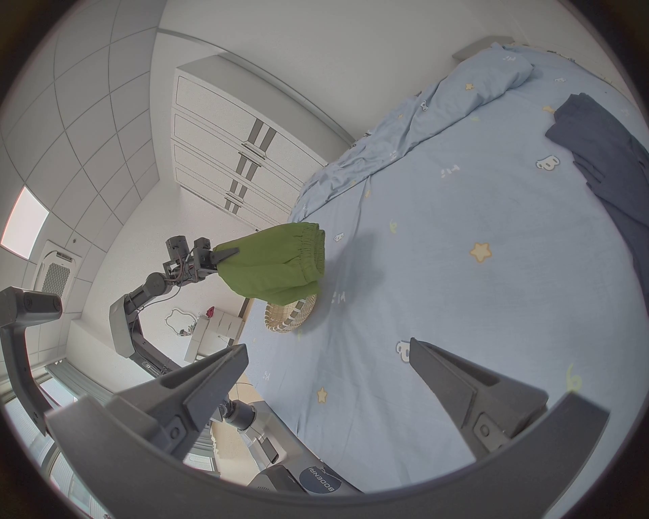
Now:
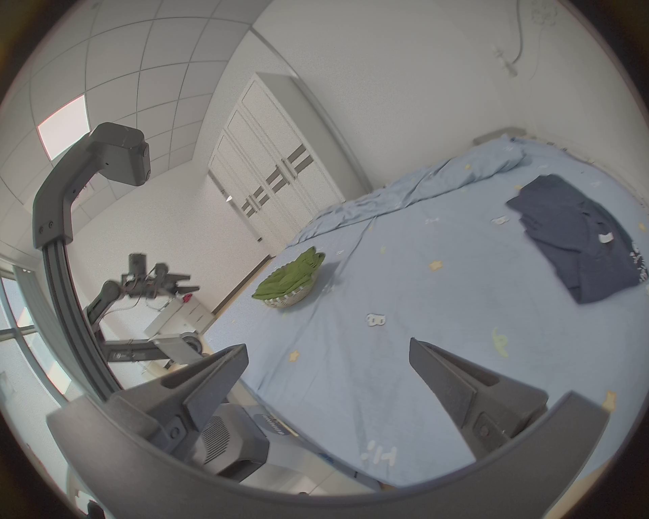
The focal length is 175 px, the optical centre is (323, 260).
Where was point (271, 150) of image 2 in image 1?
[227, 139]
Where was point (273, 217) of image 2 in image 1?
[259, 205]
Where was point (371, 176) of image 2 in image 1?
[348, 126]
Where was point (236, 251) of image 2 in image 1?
hidden
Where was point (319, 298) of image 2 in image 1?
[332, 312]
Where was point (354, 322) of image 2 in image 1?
[382, 353]
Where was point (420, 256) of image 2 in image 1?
[451, 235]
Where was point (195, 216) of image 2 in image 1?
[186, 232]
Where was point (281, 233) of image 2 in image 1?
[274, 218]
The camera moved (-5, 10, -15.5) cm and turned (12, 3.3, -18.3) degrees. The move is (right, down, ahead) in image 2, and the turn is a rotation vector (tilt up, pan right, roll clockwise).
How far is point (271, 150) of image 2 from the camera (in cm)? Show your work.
Match in image 1: (227, 139)
Lens distortion: too large to triangulate
Estimated depth ≈ 154.1 cm
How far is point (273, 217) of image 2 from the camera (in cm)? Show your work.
Match in image 1: (259, 205)
Lens distortion: small
Corrected for the turn = (259, 205) rotated by (-12, -3.3, 18.3) degrees = (266, 224)
Disparity in x = 266 − 273 = -7 px, too small to triangulate
Estimated depth ≈ 218.9 cm
